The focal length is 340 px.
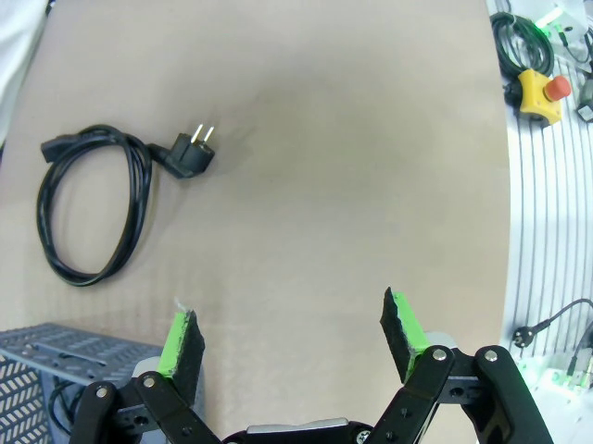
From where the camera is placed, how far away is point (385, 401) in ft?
0.949

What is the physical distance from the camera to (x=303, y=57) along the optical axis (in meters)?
0.321

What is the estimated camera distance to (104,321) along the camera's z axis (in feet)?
0.950

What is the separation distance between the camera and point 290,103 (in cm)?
31.5

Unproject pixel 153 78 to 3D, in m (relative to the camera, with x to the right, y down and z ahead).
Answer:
(-0.145, -0.161, 0.313)

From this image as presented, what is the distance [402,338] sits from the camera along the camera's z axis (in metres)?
0.112

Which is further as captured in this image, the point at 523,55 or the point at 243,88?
the point at 523,55

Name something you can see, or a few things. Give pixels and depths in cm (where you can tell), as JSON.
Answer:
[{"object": "yellow emergency-stop box", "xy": [537, 92], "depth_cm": 40.4}, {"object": "cable", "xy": [140, 198]}]

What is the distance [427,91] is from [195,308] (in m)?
0.327

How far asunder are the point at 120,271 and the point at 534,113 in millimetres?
624

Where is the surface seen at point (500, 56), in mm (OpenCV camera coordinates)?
(348, -285, 425)

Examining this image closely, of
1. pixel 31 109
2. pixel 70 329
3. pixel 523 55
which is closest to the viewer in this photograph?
pixel 70 329

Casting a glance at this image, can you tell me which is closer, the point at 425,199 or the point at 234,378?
the point at 234,378

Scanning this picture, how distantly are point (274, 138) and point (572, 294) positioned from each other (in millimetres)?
562

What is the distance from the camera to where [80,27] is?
1.042ft

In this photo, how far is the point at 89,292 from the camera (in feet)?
0.957

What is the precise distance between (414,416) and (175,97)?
0.336 m

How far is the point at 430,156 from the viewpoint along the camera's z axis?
1.035 feet
